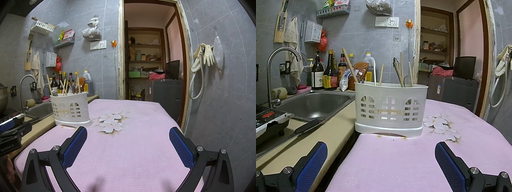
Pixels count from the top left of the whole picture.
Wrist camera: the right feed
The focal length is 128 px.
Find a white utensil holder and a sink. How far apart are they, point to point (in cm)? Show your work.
White utensil holder: pixel (390, 109), depth: about 30.0 cm
Sink: pixel (314, 104), depth: about 71.0 cm
Gap in the image plane: about 42.2 cm
Depth gap = 71.0 - 30.0 = 41.0 cm
Distance = sqrt(gap in the image plane^2 + depth gap^2) = sqrt(42.2^2 + 41.0^2) = 58.8 cm
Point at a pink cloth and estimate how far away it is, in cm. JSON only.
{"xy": [400, 184], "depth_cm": 16.9}
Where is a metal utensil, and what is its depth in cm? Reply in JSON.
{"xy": [397, 69], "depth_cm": 32.1}
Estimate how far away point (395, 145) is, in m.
0.277
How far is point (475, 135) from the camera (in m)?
0.312
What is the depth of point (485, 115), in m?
0.855
